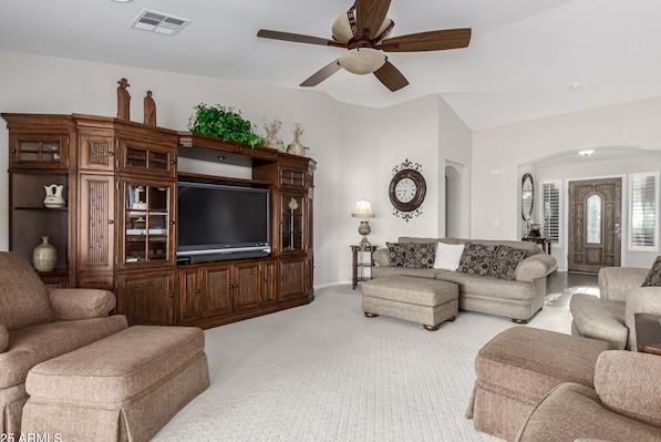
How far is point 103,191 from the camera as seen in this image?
10.3 feet

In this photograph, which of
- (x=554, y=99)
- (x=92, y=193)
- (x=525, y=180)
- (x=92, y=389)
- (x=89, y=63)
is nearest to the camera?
(x=92, y=389)

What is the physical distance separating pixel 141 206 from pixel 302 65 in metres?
2.46

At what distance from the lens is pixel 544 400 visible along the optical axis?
139 cm

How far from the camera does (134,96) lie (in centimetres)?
396

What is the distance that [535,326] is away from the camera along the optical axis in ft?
12.5

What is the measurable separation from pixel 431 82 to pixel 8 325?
5.38m

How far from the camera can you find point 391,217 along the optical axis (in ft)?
20.1

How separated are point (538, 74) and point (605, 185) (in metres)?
4.18

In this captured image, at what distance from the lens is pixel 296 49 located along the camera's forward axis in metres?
3.91

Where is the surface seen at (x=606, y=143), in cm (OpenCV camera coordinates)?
(425, -119, 550)

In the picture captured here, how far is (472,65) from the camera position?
485 centimetres

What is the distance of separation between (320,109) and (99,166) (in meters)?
3.50

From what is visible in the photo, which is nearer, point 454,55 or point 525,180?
point 454,55

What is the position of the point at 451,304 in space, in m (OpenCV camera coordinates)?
(1.31, 0.90, 3.89)

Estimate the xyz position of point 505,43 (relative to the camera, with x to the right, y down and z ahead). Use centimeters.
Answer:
(209, -212, 430)

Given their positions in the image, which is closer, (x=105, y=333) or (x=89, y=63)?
(x=105, y=333)

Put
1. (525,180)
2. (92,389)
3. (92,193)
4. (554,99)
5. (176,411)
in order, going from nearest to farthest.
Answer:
(92,389) → (176,411) → (92,193) → (554,99) → (525,180)

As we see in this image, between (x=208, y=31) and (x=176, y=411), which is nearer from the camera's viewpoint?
(x=176, y=411)

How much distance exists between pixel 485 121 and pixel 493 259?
125 inches

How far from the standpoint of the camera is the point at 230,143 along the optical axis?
3.93 m

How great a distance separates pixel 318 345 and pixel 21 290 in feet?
7.18

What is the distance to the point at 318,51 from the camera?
4.00m
